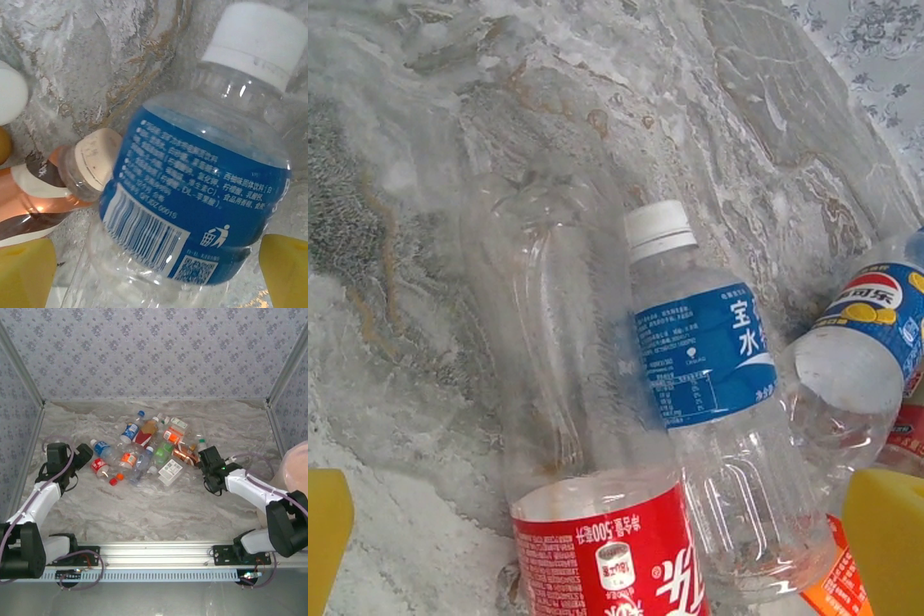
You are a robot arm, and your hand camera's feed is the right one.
Along the tool's pointing axis, how far past the tip is the blue-labelled white-capped bottle at <705, 359>? A rough figure will do.
Answer: 9 cm.
Say the move that gets the fingers lined up with the red-labelled bottle at <608, 552>. A rough figure will do.
Answer: Right by 0 cm, then down by 6 cm.
distance camera the red-labelled bottle at <608, 552>
A rough figure will do.
Answer: 15 cm.
